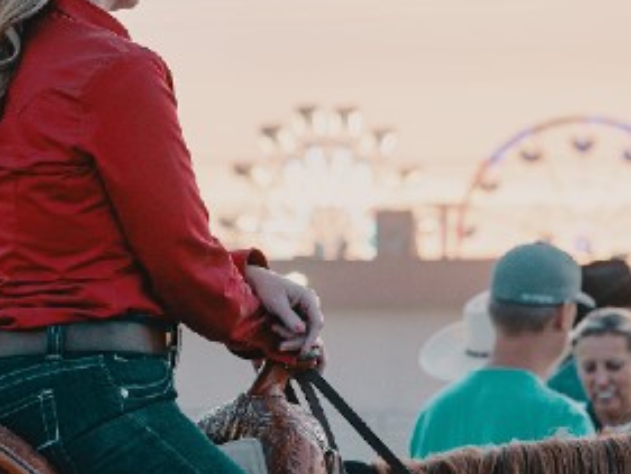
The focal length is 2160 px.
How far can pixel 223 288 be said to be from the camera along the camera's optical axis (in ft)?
11.3

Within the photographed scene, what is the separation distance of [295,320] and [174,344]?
213 mm

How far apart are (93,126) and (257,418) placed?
0.64 metres

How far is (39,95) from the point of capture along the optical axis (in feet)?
11.0

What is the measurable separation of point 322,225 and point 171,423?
176 ft

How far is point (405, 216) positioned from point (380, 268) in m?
4.64

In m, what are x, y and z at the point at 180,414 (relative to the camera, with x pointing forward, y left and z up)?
(3.39, 0.21, -0.27)

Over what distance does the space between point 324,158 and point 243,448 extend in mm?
52516

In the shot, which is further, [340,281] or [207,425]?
[340,281]

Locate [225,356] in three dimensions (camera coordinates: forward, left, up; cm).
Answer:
(4487, 183, -244)

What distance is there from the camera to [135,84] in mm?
3329

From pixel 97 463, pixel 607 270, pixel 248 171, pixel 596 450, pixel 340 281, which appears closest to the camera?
pixel 97 463

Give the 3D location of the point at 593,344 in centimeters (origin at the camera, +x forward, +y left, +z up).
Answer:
(787, -102, -40)

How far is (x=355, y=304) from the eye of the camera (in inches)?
1981

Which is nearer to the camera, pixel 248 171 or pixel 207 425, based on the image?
pixel 207 425

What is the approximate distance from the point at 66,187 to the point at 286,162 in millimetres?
52967

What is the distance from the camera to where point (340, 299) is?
165 feet

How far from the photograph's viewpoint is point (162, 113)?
3348 millimetres

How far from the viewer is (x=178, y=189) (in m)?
3.34

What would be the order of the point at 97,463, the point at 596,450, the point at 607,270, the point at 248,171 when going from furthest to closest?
the point at 248,171, the point at 607,270, the point at 596,450, the point at 97,463

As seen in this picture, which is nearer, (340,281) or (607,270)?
(607,270)

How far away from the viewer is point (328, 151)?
56.0 meters

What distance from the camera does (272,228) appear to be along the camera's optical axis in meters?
58.2
